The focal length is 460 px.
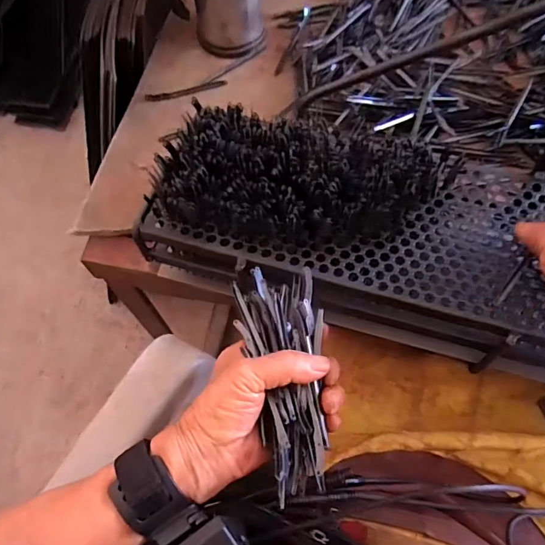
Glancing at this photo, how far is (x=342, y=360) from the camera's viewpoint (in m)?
0.440

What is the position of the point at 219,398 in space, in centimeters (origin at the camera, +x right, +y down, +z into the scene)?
(-3.2, 8.0, 26.8)

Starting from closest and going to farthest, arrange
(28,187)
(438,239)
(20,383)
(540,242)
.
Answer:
(540,242), (438,239), (20,383), (28,187)

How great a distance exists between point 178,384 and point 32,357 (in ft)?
2.625

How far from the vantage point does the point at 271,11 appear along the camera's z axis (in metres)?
0.639

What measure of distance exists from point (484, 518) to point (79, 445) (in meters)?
0.316

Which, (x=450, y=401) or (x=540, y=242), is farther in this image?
(x=450, y=401)

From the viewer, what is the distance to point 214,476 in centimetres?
26.6

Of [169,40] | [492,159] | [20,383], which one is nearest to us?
[492,159]

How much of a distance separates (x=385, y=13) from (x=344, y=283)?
416 millimetres

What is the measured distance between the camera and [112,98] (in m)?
0.550

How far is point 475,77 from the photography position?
562 millimetres

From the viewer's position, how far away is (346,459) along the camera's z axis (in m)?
0.360

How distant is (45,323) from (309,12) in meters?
0.820

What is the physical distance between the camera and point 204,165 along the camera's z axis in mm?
381

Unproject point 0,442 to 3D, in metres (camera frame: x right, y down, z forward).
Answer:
(-0.568, 0.364, 0.901)

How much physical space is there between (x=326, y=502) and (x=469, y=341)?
16.7 cm

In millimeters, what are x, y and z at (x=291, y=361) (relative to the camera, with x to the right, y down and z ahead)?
(12, 58, 273)

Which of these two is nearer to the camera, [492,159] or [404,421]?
[404,421]

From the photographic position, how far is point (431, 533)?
300mm

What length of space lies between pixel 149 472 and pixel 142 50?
0.486 m

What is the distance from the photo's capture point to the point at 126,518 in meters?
0.241

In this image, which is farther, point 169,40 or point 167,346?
point 169,40
